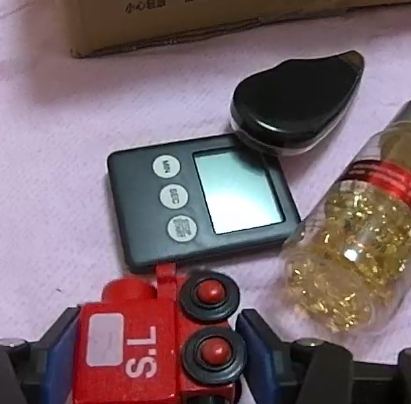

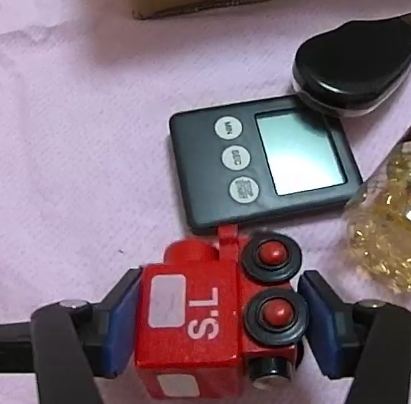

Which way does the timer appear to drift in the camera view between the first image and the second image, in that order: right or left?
Right
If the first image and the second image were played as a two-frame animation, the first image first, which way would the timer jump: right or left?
Right
